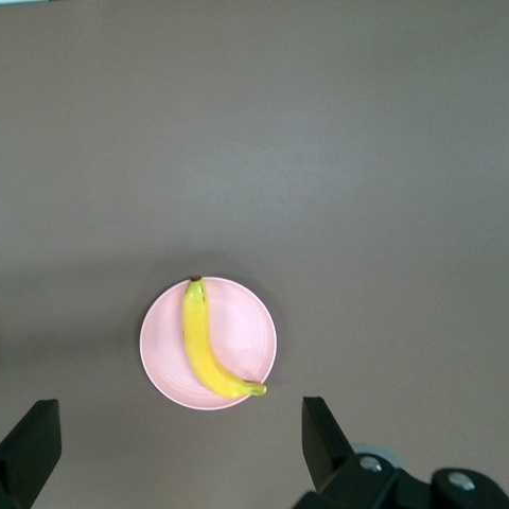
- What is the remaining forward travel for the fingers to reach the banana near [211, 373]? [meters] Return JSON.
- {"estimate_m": 0.41}
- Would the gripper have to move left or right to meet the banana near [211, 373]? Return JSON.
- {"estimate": "right"}
